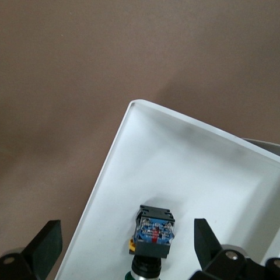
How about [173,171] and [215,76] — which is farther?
[215,76]

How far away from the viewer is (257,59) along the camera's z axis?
0.305 meters

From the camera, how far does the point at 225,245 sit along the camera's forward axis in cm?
24.2

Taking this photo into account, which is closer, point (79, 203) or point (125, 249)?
point (125, 249)

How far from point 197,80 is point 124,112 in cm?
10.8

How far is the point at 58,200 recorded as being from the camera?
316 millimetres

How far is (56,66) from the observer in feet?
0.963

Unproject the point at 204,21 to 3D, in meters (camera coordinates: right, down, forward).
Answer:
(0.086, -0.157, 0.295)

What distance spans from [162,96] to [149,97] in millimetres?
17

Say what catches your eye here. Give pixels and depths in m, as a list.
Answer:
- green-capped button (154, 234): 0.227 m

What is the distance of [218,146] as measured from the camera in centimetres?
23.7

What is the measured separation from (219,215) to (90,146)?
0.184 metres

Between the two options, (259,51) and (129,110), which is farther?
(259,51)

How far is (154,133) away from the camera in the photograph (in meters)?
0.228

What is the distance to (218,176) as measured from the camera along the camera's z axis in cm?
24.9

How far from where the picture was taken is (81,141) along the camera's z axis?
30.8cm

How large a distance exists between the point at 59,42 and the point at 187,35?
16.6 cm

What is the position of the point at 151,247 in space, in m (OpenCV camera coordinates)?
(0.012, 0.109, 0.227)
